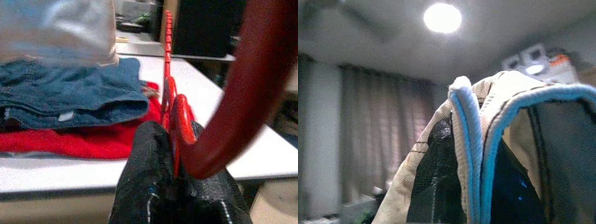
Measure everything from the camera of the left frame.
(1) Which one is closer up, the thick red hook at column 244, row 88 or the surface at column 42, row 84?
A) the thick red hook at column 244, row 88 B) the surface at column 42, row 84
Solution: A)
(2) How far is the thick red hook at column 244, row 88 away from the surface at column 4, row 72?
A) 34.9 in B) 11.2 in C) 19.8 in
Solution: C)
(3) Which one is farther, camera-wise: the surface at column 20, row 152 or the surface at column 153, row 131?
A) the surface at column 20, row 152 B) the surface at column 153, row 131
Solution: A)
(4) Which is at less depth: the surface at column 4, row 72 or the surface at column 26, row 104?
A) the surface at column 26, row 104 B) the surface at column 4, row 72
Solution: A)
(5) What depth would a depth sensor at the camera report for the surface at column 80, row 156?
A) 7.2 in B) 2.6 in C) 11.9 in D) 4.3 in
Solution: C)
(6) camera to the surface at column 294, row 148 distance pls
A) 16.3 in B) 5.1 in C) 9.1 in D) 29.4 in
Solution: A)
